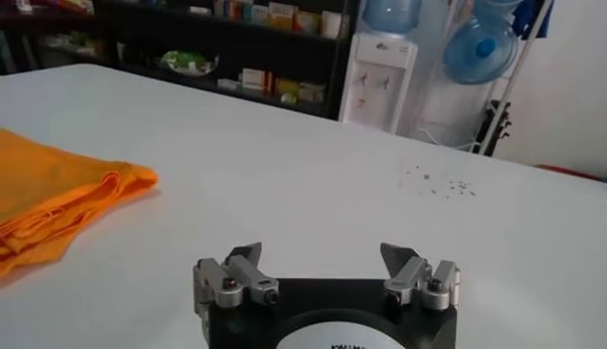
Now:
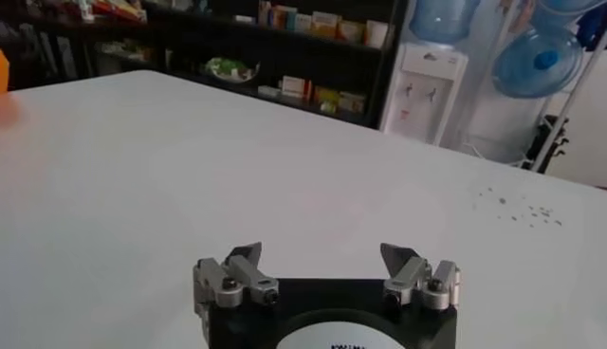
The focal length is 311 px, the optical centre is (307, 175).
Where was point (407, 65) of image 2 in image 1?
[361, 55]
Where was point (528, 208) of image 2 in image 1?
[451, 182]
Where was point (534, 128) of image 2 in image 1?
[482, 113]
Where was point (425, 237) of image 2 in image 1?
[351, 211]
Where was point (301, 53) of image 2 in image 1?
[259, 45]
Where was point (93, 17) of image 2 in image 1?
[31, 8]
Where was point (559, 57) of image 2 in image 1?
[497, 45]
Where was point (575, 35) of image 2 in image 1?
[511, 25]
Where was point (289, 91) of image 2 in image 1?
[249, 83]
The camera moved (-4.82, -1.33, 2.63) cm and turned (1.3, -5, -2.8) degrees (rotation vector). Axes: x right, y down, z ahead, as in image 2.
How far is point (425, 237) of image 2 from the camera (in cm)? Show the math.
Same point in image 1: (351, 211)
Lens distortion: small
With the camera's turn undone = (351, 211) rotated by (-1.3, 5, 2.8) degrees = (377, 222)
Parallax in x = 377 - 425 = -48 px
Pixels from centre = 377 - 307 = 70 px
Depth = (focal length × move right - pixels from centre × move ahead) / parallax = (311 × (-4.82) - 70 × 2.63) / (-48) = (-1499.02 - 184.1) / (-48) = -1683.12 / (-48) = 35.1 cm
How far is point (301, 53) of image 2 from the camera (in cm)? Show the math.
Same point in image 1: (259, 45)
Lens distortion: small
With the camera's turn undone = (259, 45) rotated by (-1.3, 5, 2.8) degrees = (293, 53)
Parallax in x = 293 - 301 = -8 px, too small to triangulate
Depth ≈ 190.9 cm
